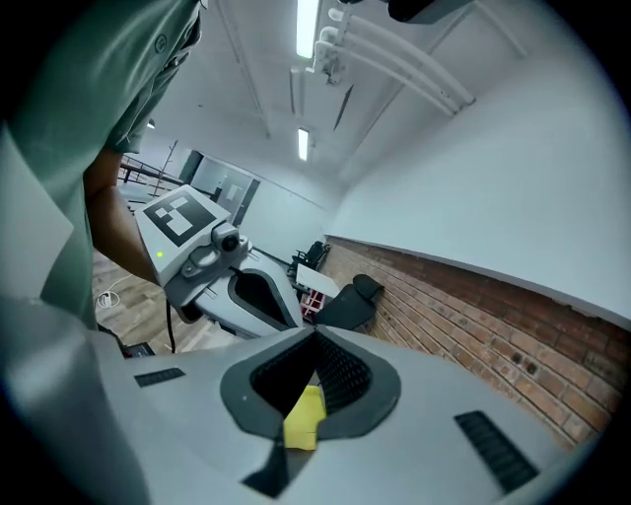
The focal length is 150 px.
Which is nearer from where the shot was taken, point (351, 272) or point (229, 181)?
point (351, 272)

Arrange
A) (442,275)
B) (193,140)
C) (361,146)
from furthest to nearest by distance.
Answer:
(193,140) > (361,146) > (442,275)

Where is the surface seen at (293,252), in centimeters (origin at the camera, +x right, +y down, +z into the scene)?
(-58.1, -7.9, 392.6)

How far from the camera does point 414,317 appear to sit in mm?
682

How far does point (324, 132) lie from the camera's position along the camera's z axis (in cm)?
211.1

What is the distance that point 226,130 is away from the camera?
3027 mm

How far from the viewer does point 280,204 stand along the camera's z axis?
3.76 metres

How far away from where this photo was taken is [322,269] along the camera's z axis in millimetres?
2852

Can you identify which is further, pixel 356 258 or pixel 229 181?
pixel 229 181

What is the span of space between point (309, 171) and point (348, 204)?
68.66 inches

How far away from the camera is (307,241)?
3911 millimetres

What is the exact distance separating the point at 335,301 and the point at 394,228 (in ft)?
2.51

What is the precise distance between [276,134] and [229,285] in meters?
4.26

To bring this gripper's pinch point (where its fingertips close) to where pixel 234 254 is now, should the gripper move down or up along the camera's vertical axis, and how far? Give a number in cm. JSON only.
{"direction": "up", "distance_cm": 5.3}

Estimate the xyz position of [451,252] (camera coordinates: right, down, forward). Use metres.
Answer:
(0.584, -0.009, 0.512)

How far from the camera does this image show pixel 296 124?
237.7cm

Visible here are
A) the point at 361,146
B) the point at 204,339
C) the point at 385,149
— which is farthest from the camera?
the point at 361,146

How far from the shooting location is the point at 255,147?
3.35m

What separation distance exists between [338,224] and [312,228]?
3.912ft

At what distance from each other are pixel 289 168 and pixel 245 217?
1758mm

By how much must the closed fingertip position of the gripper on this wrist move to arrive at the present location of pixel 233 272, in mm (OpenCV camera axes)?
(-75, -35, 31)

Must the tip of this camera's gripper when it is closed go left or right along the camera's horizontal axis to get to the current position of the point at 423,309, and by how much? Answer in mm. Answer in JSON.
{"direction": "right", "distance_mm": 570}

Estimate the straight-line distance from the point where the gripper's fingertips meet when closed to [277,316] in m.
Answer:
0.04

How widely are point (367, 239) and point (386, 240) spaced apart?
335 mm

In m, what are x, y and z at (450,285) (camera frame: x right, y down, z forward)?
(0.644, 0.146, 0.563)

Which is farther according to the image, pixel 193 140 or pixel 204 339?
pixel 193 140

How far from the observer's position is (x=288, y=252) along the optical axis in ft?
12.87
